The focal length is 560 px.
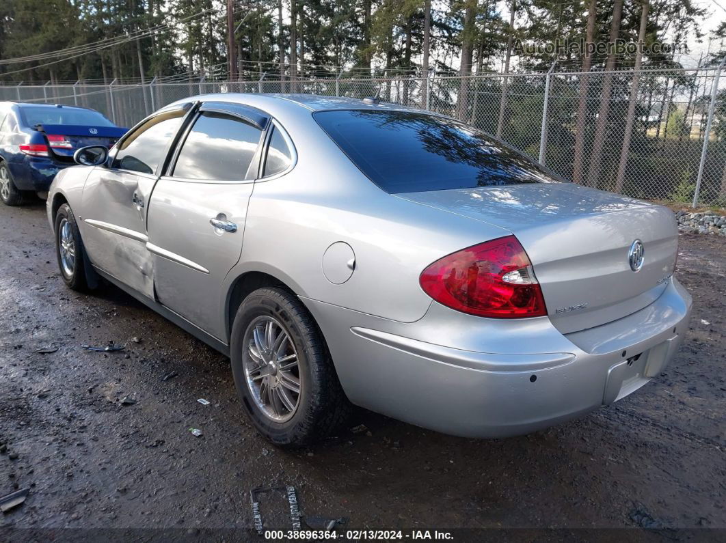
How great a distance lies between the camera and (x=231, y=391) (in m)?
3.19

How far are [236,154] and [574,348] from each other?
6.39 ft

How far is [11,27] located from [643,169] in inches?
2692

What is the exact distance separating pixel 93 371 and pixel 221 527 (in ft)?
5.59

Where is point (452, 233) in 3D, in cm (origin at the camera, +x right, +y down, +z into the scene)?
(32, -14, 201)

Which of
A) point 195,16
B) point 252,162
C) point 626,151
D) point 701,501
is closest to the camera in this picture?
point 701,501

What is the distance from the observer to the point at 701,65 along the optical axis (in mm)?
15625

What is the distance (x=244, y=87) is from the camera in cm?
1841

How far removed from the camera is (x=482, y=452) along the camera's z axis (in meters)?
2.67

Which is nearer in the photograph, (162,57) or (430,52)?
(430,52)

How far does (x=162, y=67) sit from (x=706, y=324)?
50.4m

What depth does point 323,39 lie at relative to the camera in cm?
3638

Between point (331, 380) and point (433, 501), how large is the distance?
0.65 meters

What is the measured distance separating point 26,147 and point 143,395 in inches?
262

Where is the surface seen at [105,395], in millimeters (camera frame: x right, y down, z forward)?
(-1430, 688, 3102)

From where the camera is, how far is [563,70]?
23.6m

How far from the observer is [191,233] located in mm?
2971

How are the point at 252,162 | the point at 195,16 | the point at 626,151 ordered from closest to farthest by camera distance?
1. the point at 252,162
2. the point at 626,151
3. the point at 195,16

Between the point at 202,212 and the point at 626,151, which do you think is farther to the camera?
the point at 626,151

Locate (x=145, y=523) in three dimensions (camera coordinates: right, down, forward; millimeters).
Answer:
(-829, 960, 2125)

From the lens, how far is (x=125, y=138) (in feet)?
13.2

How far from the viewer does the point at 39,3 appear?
53.5m

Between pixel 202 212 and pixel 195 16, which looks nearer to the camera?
pixel 202 212
